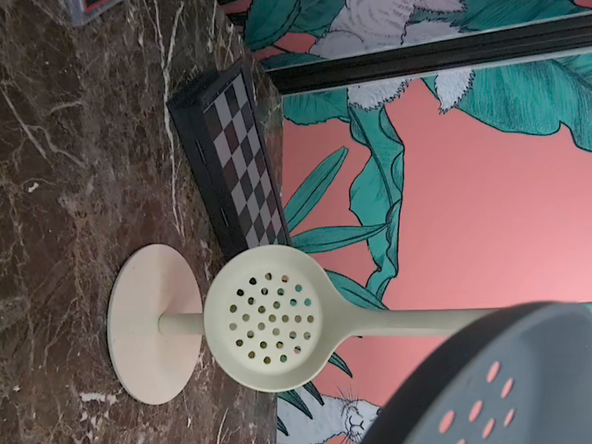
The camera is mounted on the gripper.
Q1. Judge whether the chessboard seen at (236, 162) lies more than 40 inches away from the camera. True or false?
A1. false

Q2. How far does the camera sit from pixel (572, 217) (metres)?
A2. It's 0.643 metres away.

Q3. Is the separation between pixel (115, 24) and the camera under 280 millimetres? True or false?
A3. false

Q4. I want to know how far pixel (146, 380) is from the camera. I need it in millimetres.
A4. It's roughly 385 millimetres from the lens.

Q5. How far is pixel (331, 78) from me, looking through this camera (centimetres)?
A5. Somewhere near 78.8 centimetres.

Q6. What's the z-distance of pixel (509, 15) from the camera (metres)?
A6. About 0.673 metres.

